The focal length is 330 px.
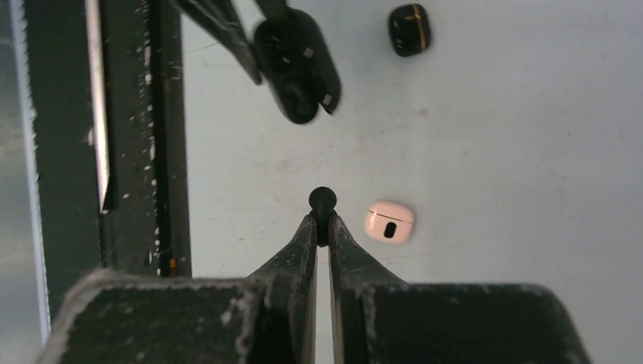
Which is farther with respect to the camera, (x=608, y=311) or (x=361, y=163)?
(x=608, y=311)

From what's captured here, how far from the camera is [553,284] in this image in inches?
16.31

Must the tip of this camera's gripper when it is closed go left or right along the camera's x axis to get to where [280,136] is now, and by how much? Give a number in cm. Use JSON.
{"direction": "left", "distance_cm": 4.8}

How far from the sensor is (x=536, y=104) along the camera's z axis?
1.281 ft

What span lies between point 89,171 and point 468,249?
1.450 feet

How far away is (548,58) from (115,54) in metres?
0.49

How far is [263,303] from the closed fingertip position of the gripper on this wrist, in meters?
0.12

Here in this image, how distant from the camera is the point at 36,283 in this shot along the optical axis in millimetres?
352

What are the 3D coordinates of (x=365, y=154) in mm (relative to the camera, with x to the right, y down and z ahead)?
(47, -32, 376)

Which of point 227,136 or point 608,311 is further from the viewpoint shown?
point 608,311

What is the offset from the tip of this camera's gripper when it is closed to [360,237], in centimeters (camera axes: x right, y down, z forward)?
(4.3, 4.7, 23.5)

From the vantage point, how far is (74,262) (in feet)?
1.16

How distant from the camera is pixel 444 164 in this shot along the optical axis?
386mm

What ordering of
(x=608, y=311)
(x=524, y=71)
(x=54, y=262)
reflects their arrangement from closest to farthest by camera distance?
(x=54, y=262)
(x=524, y=71)
(x=608, y=311)

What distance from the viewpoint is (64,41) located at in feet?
1.09

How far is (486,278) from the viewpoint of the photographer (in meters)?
0.41

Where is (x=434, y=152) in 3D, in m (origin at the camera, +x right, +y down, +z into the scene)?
(0.129, -0.036, 0.384)

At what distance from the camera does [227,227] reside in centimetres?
36.9

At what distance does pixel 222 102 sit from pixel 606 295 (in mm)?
539

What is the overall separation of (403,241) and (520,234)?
159mm

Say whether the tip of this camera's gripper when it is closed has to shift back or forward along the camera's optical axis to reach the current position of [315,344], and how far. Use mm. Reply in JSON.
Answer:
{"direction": "back", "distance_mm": 77}

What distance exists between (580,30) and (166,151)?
50.4 cm

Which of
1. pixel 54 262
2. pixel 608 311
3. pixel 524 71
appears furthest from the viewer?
pixel 608 311

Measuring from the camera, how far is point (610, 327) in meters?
0.43

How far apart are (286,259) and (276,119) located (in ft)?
0.95

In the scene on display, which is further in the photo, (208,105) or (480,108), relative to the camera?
(480,108)

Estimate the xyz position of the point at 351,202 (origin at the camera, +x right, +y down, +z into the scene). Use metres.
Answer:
(0.031, 0.024, 0.380)
